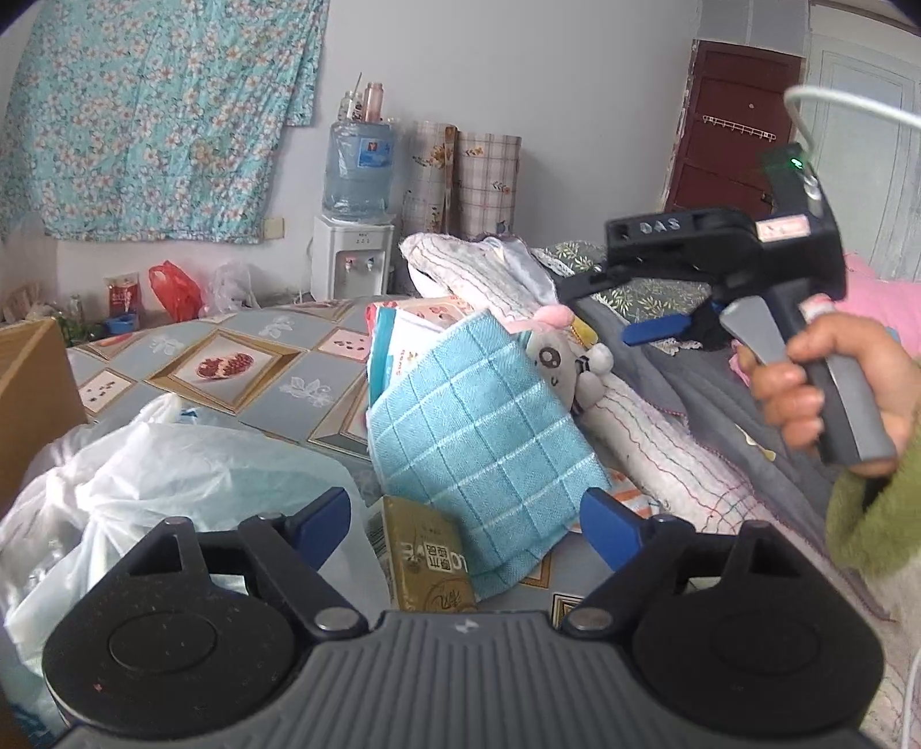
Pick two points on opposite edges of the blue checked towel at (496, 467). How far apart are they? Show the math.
Physical size ≈ 14.8 cm
Endpoints: (411, 370), (559, 539)
Apparent size = √((559 − 411)² + (539 − 370)²) = 225 px
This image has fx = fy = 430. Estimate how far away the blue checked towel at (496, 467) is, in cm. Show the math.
Depth = focal length × physical size / apparent size = 430 × 14.8 / 225 = 28.3 cm
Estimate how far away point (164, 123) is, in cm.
105.5
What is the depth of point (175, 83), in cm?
98.8
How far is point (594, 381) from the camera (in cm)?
35.8
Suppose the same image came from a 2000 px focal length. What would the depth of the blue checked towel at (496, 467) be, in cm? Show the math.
Depth = focal length × physical size / apparent size = 2000 × 14.8 / 225 = 131.6 cm
